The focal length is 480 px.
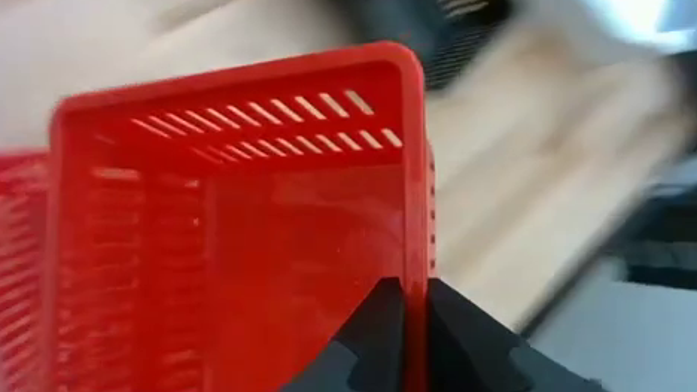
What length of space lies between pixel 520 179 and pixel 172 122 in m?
0.334

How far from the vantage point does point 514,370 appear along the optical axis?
0.205 ft

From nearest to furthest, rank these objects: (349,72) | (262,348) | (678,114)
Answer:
(349,72) < (262,348) < (678,114)

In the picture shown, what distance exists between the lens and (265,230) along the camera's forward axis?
6.58 inches

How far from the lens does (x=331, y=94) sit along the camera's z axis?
4.78 inches

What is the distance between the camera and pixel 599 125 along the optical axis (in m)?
0.455

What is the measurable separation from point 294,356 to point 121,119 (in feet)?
0.298

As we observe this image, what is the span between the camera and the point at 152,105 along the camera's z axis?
0.135 meters

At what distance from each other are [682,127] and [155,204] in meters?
0.557

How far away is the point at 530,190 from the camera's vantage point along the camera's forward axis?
1.362 ft

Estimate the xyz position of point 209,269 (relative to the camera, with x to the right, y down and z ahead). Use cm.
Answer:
(-4.9, 2.6, 17.3)

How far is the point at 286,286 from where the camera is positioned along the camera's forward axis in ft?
0.533

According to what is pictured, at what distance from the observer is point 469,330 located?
0.076 meters

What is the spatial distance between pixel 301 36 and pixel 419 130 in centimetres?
25.3

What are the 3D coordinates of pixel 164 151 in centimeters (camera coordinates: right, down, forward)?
(-6.0, -1.5, 16.1)

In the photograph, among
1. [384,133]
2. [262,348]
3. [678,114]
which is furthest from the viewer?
[678,114]

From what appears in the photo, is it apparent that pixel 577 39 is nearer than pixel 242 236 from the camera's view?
No

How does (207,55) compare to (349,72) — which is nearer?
(349,72)

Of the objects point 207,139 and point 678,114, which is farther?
point 678,114

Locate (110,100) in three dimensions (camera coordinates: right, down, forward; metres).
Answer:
(-0.065, -0.026, 0.136)

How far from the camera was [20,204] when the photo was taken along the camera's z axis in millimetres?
257

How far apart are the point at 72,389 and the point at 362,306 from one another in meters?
0.101

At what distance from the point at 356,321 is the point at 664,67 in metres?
0.560
